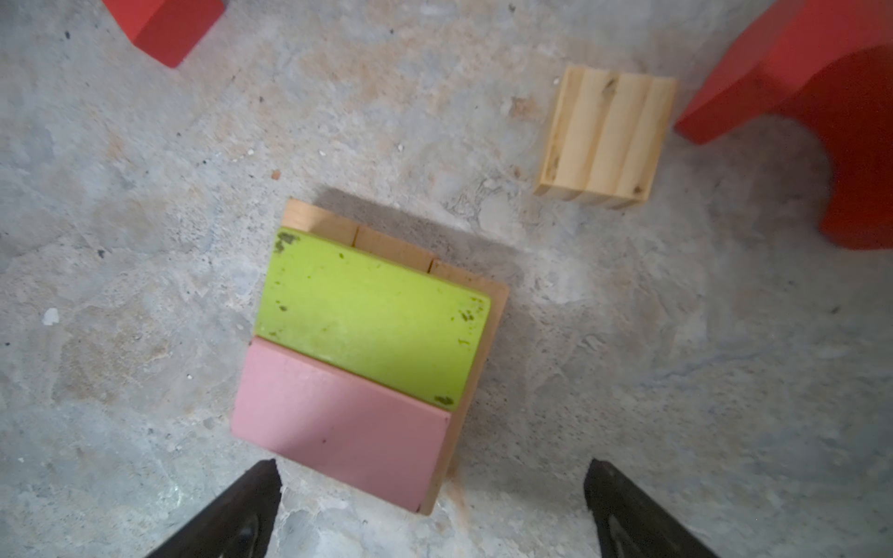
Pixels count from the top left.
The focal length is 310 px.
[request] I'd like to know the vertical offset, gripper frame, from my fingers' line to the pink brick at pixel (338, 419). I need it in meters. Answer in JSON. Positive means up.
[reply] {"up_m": 0.02}
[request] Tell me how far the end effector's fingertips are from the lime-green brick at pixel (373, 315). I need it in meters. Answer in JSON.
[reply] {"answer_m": 0.05}
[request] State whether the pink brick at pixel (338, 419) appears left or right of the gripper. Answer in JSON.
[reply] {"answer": "left"}
